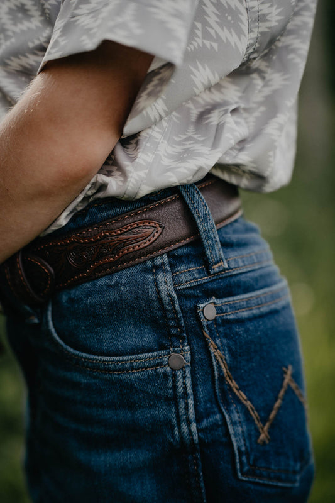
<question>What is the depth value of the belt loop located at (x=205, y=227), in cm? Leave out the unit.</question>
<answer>37.9</answer>
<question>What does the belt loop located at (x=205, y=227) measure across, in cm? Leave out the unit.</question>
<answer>1.1</answer>
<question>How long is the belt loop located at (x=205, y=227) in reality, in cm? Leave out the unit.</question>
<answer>6.3</answer>
